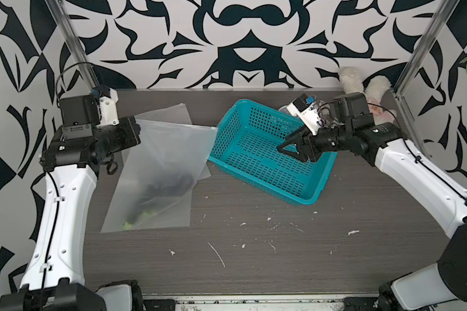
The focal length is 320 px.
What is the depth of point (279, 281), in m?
0.811
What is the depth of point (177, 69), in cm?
118.9
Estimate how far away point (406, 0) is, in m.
0.997
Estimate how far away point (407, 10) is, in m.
1.015
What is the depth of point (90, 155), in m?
0.527
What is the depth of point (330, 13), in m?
1.021
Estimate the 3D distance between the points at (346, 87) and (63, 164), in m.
0.921
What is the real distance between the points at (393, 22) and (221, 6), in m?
0.572
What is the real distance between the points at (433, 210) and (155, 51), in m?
0.949
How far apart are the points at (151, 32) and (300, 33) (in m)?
0.501
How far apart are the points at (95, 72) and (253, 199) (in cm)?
75.2
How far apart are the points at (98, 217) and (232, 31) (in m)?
0.693
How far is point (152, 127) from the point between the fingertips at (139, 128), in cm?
3.2
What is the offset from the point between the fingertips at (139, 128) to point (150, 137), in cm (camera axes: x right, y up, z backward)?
1.7, -2.3, -3.8
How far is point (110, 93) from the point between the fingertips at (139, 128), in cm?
11.9
